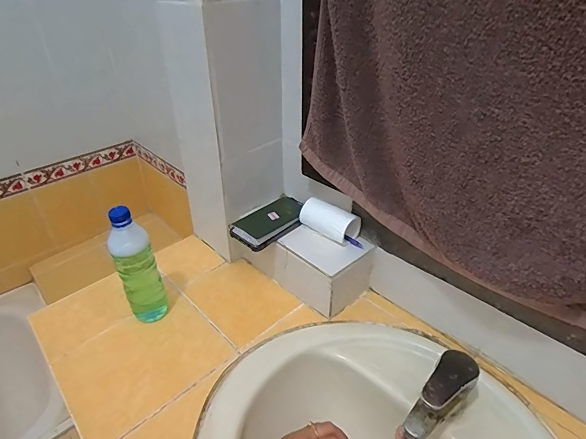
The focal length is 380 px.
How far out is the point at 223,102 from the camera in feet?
2.10

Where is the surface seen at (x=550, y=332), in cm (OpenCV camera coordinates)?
(34.4, 15.3, 52.9)

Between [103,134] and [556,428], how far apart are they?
4.920ft

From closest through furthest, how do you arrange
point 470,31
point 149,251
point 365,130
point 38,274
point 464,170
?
point 470,31 < point 464,170 < point 365,130 < point 149,251 < point 38,274

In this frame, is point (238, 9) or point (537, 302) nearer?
point (537, 302)

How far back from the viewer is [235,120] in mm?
675

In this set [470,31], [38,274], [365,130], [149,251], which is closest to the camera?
[470,31]

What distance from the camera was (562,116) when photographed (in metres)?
0.39

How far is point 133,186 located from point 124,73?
482 millimetres

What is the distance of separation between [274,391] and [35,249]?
1305mm

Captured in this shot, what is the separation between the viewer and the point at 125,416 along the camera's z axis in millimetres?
545

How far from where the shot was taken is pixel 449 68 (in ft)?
1.41

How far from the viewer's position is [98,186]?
4.809 feet

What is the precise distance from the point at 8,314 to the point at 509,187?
165.6 centimetres

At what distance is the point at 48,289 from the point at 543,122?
167.9cm

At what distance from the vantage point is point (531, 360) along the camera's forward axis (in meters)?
0.59

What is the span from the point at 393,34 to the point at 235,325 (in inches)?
20.84

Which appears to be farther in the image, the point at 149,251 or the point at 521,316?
the point at 149,251

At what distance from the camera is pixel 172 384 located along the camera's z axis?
1.901ft

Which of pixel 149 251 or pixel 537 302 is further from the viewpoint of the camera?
pixel 149 251

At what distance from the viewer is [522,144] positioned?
41.9 centimetres

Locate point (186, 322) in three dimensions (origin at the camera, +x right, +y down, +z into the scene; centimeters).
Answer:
(-20.1, 19.4, 69.0)

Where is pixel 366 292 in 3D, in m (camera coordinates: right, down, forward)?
(0.139, 0.142, 0.738)
